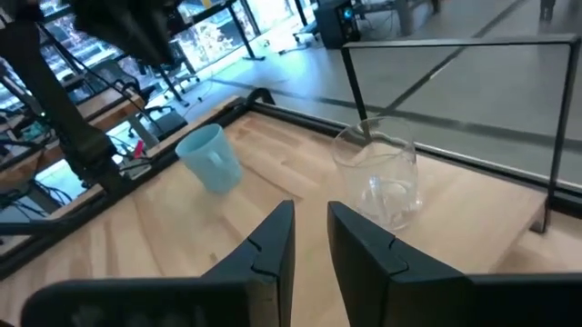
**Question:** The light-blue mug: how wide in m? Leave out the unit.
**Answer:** 0.08

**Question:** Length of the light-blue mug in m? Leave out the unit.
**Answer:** 0.12

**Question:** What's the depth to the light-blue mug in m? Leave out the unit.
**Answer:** 0.48

